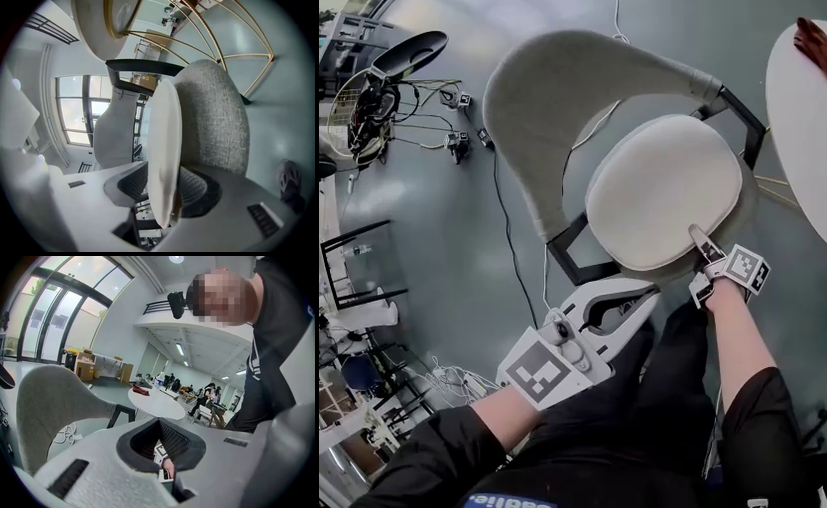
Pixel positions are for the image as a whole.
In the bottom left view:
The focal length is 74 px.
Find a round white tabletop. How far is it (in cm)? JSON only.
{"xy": [158, 401], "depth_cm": 55.4}
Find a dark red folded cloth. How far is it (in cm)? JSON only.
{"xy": [140, 390], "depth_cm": 57.6}
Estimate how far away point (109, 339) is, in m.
2.14
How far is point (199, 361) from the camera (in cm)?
445.2
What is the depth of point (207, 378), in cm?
442.9
